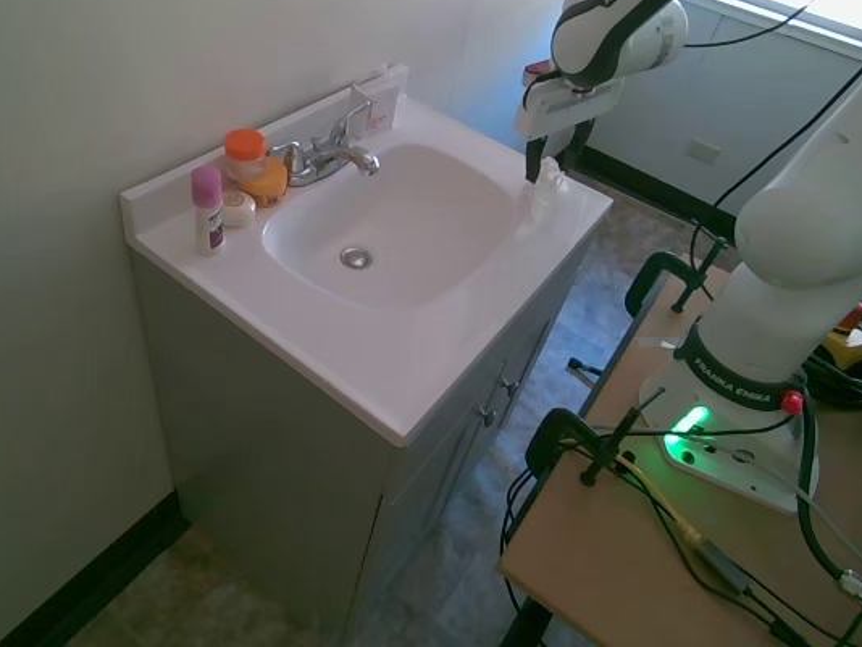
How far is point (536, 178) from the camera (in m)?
1.024
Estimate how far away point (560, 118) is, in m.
0.952
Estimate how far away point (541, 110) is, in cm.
91.4
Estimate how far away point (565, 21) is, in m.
0.767
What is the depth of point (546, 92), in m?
0.900
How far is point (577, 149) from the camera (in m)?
1.044
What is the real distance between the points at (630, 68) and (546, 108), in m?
0.157
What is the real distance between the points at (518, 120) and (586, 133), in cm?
16.3
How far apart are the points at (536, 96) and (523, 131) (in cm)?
5.5
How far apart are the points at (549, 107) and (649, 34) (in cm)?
18.5
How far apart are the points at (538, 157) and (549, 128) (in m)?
0.056
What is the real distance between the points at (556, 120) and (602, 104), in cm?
10.3
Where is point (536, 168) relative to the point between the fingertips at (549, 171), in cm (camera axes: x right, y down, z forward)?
-3.4, 0.2, -5.0
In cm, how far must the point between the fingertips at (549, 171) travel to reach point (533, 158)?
7.1
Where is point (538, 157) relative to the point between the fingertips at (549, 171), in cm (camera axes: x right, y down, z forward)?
-3.5, -1.4, -6.6
